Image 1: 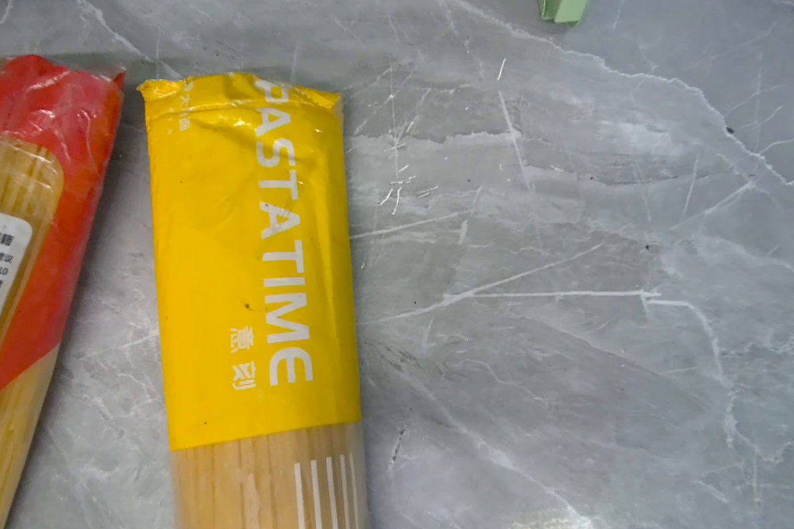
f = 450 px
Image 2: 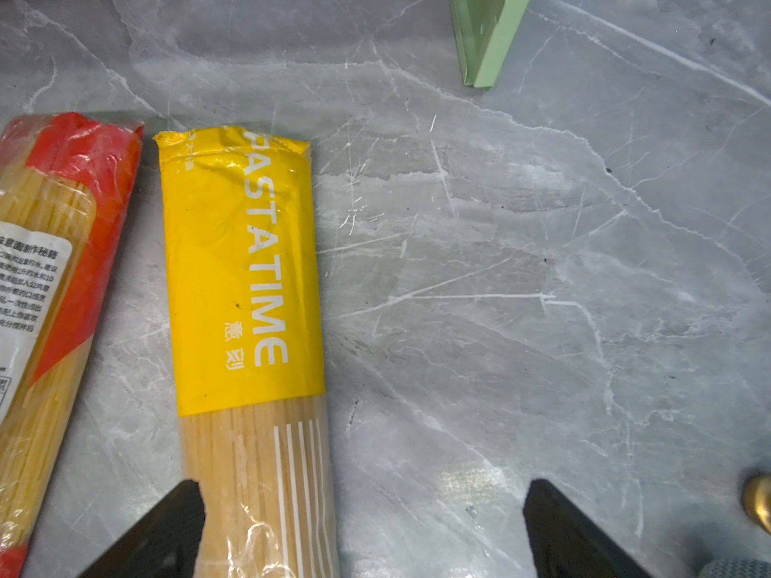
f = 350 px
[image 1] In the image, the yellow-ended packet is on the left.
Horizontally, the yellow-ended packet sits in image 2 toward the left.
